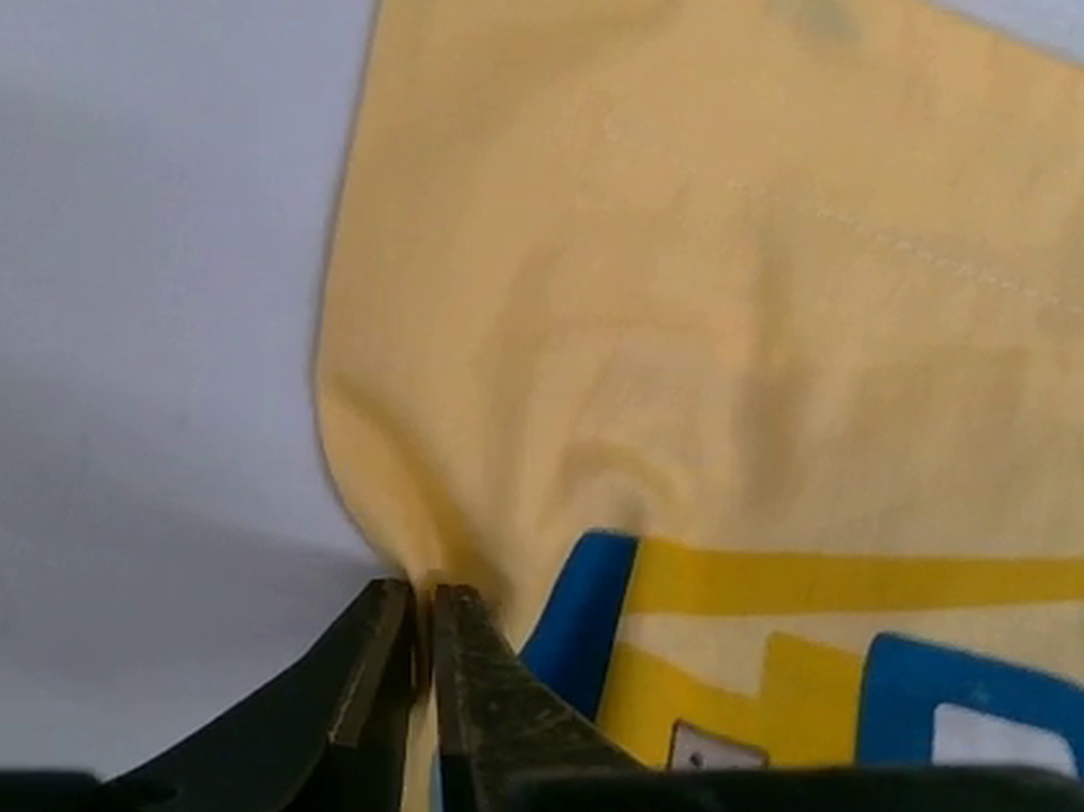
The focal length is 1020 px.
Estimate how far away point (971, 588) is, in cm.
17.1
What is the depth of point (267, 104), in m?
0.144
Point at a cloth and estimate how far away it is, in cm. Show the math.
Location: (743, 262)
Edges: (738, 695), (1008, 40)
Size in pixels = sqrt((1008 - 738)^2 + (695 - 40)^2) = 708 px
Actual size: about 11.4 cm
Distance from the camera = focal length * actual size / size in pixels = 1020 * 11.4 / 708 = 16.4 cm
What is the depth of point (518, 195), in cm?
15.2
